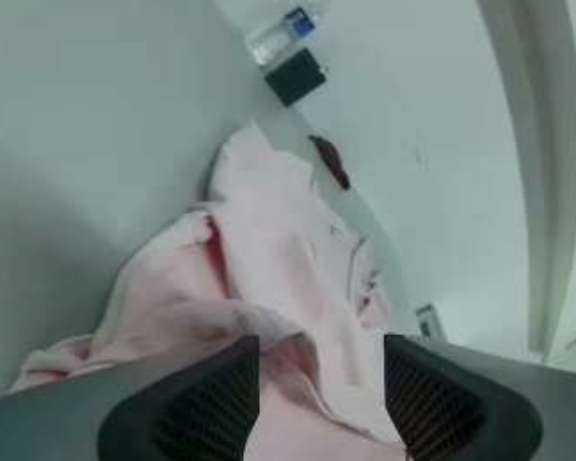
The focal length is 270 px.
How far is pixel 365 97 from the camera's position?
653 millimetres

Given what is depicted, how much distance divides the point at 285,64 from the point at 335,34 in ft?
0.521

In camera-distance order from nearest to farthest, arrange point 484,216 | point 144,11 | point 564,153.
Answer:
point 144,11 → point 564,153 → point 484,216

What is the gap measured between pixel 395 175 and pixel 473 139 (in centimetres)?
28.3

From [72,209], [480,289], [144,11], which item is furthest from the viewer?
[480,289]

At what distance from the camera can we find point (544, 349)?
187.9cm

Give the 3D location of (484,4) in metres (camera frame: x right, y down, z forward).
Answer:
(0.489, -0.578, 0.436)

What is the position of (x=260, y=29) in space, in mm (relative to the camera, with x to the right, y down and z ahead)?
(-78, -483, 550)

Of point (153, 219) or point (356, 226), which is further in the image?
point (356, 226)

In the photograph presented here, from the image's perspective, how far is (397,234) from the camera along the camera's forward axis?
3.221ft

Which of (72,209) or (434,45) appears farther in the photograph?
(434,45)

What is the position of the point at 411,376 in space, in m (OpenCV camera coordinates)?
(0.037, 0.046, 0.073)

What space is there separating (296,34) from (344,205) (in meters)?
0.421

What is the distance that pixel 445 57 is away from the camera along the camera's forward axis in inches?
21.76

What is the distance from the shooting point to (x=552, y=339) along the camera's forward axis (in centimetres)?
158.3

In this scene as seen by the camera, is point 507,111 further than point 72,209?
Yes

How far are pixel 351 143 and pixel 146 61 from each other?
0.618m

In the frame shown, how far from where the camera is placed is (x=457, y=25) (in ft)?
1.607

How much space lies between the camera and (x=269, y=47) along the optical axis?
0.548m

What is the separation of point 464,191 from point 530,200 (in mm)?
354

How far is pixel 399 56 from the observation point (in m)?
0.569

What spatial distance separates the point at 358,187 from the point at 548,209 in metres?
0.902

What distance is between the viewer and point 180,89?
0.903ft
